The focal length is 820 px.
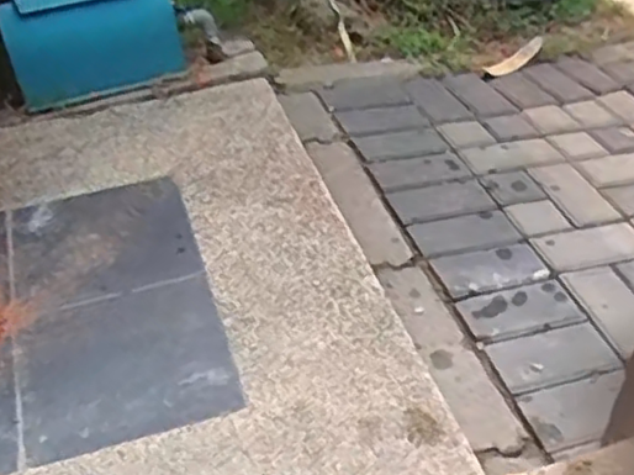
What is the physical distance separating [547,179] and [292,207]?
48.3 centimetres

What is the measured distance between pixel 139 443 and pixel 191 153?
0.717 m

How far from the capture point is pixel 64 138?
1.701 m

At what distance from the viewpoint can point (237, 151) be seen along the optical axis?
1.654m

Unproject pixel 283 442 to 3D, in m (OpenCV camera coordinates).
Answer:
(-0.045, 0.272, 1.062)

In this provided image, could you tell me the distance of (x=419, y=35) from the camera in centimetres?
209.3

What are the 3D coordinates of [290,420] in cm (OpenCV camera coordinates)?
(-3.6, 24.8, 108.9)

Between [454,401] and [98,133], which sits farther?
[98,133]

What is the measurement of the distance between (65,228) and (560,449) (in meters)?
0.928

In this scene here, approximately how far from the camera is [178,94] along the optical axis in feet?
6.076

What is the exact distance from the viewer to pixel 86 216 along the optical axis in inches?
58.90

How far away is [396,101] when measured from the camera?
5.971ft

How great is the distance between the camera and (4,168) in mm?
1640

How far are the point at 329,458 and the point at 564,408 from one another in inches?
12.90

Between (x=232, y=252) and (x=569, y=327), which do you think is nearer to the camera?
(x=569, y=327)

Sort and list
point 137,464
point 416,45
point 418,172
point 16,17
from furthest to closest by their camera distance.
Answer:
1. point 416,45
2. point 16,17
3. point 418,172
4. point 137,464

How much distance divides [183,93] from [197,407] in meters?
0.928

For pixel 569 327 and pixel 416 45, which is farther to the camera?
pixel 416 45

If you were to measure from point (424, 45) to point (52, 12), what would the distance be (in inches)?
33.74

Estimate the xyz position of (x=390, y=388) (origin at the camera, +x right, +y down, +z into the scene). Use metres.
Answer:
(0.103, 0.212, 1.126)

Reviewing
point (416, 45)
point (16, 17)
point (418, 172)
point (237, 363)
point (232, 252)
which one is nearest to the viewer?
point (237, 363)

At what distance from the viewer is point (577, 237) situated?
139.9 cm

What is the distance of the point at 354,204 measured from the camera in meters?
1.484
